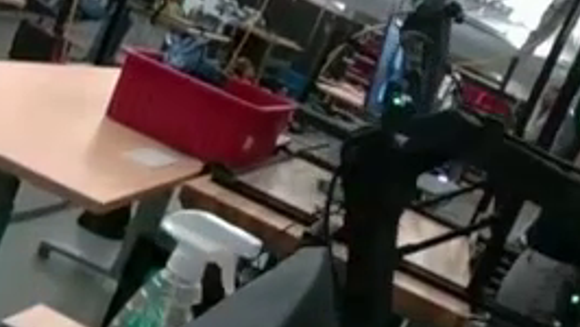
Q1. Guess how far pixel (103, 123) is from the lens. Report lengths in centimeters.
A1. Approximately 203.2 cm

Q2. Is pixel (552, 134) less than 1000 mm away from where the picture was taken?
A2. No

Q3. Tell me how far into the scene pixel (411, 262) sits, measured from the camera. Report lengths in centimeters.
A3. Approximately 180.4 cm

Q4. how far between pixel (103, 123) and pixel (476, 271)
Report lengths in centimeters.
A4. Approximately 109.2 cm

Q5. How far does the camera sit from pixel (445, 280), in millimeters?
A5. Approximately 1793 mm

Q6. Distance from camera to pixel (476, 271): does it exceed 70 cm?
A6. Yes

